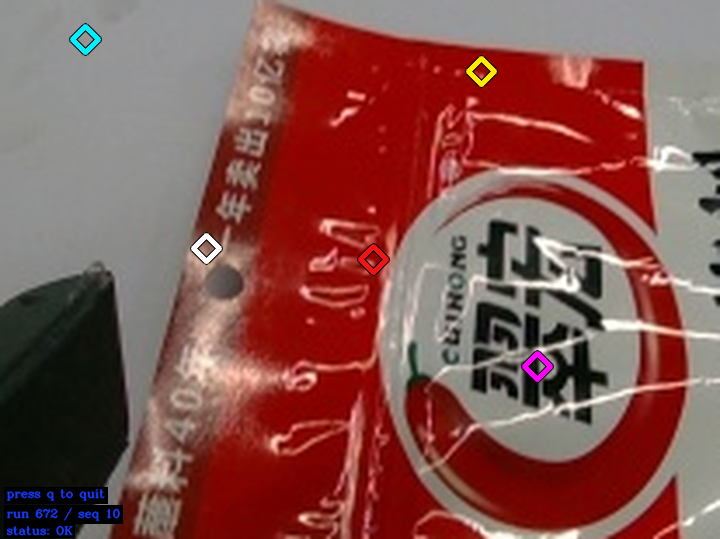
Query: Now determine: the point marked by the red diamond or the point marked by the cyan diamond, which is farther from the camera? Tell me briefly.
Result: the point marked by the cyan diamond
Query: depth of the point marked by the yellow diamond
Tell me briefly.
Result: Its depth is about 19.3 cm.
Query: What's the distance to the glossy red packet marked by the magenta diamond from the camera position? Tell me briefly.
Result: Somewhere near 15.5 cm.
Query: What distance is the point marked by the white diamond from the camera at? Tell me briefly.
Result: Roughly 16.4 cm.
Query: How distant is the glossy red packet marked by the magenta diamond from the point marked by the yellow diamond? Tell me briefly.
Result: Roughly 8.1 cm in a straight line.
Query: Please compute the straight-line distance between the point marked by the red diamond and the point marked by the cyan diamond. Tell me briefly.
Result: Around 12.4 cm, point to point.
